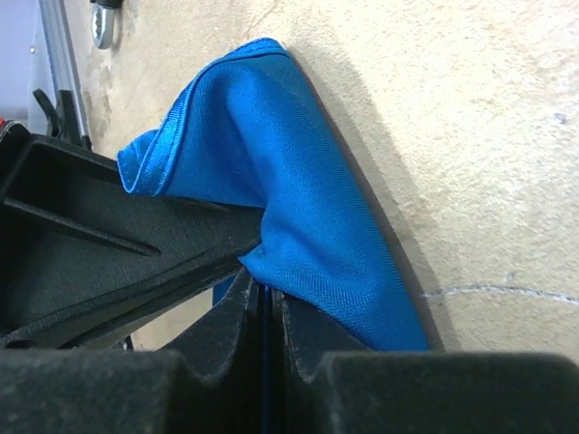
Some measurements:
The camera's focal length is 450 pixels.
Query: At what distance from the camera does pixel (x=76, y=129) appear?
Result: roughly 40.6cm
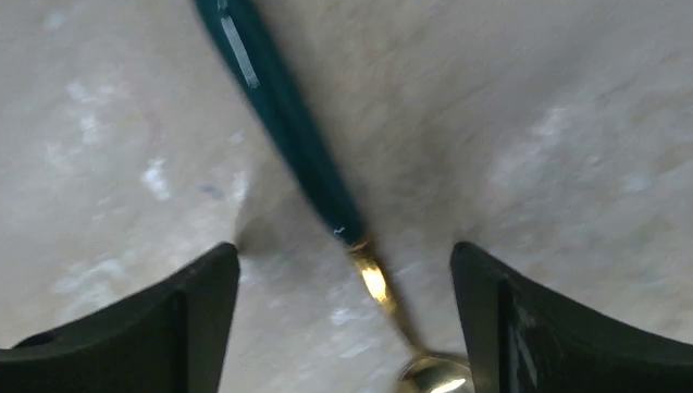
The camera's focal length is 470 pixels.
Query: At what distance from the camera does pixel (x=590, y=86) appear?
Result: roughly 13.1cm
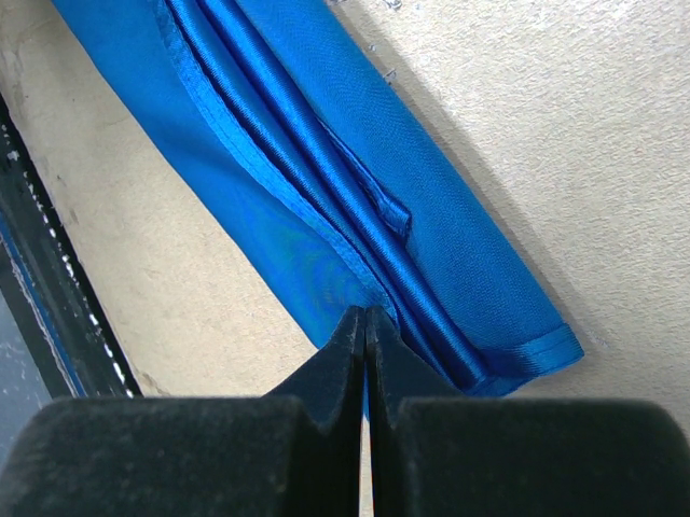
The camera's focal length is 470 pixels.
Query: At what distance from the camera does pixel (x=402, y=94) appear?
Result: roughly 13.3cm
